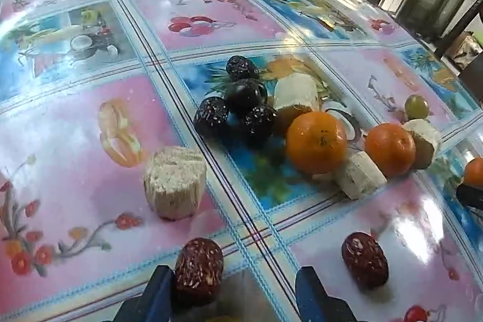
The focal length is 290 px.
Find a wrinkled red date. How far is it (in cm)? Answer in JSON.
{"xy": [199, 272], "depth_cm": 11.0}
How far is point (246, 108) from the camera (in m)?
0.166
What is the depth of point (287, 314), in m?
0.129
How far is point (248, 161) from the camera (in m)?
0.168
